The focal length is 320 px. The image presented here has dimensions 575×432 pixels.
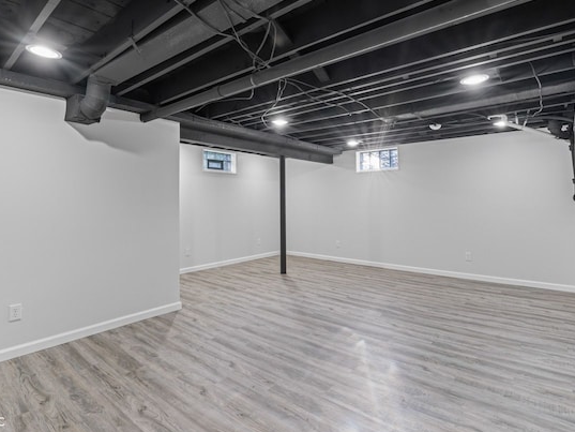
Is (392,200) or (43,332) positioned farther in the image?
(392,200)

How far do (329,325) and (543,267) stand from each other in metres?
3.73

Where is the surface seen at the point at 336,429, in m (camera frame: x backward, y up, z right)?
(-1.91, -1.24, 0.28)

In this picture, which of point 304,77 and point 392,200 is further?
point 392,200

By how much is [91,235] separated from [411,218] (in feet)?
17.4

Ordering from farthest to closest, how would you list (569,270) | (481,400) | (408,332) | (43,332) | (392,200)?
(392,200), (569,270), (408,332), (43,332), (481,400)

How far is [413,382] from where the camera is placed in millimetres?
2436

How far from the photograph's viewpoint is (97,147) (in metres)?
3.15

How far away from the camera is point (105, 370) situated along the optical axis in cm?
248

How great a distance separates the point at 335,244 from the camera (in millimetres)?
7211

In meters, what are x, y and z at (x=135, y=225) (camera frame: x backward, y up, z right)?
(-3.47, -0.11, -1.69)

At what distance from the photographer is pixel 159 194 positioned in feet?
12.1

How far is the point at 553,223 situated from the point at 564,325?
6.59ft

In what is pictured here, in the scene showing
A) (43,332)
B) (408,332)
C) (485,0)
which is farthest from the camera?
(408,332)

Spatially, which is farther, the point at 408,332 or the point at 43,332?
the point at 408,332

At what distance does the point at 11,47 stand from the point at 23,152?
0.84 m

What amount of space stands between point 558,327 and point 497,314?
531 millimetres

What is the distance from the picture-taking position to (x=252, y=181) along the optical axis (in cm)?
729

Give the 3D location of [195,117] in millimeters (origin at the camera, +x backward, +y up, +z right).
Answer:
(-3869, 1209, -1136)

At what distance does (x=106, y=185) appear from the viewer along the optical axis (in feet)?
10.6

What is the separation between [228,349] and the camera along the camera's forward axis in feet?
9.46

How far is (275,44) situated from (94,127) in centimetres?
211

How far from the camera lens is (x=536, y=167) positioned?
5.06 m
